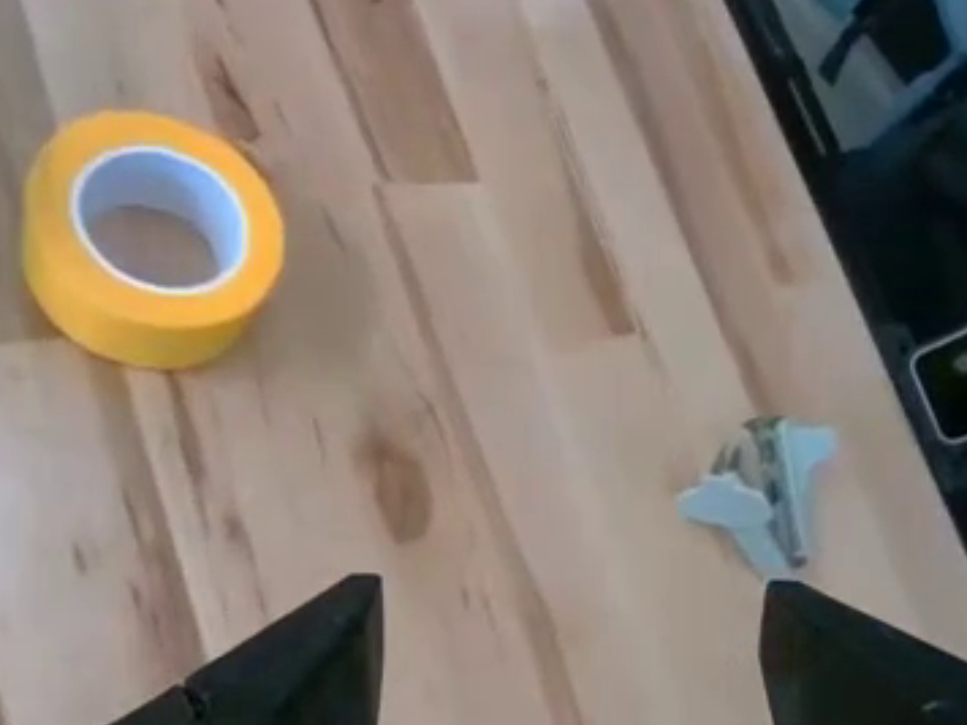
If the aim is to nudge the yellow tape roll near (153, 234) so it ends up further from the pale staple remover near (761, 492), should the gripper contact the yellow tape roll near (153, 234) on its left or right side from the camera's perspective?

Right

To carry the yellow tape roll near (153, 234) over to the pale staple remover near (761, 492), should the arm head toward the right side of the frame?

Yes

